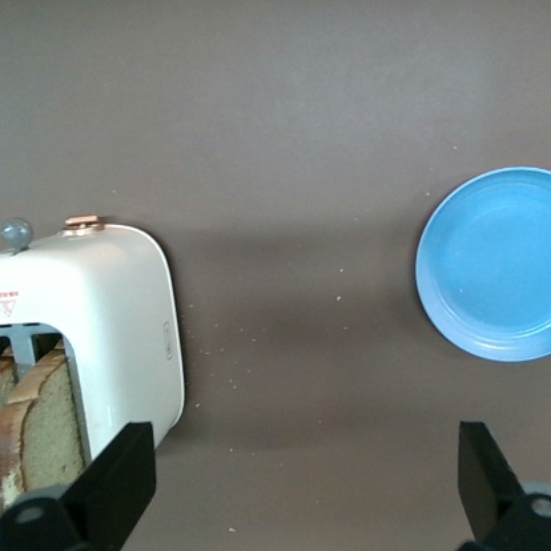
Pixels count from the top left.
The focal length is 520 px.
Suppose a robot drags the white toaster a little to the right. Relative to the image, is that away from the centre or toward the centre?
Answer:
Toward the centre.
In a left-to-right scan of the image, is the white toaster met after or before the midpoint?
Answer:
Before.
Swinging the camera to the left, is the blue plate at pixel <515, 254> lost from view later or earlier than the middle of the current shot?
Answer:
Earlier.
